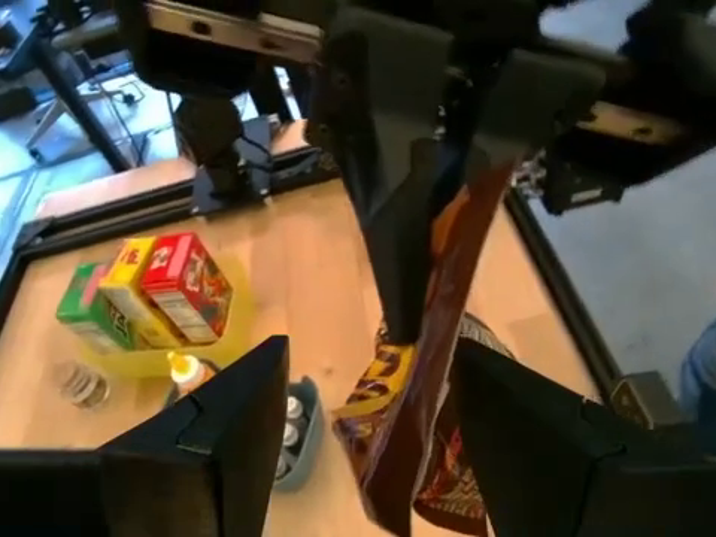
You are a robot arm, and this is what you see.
Work out how far the gripper fingertips are from the brown packet at pixel [390, 467]. Answer: approx. 25 millimeters
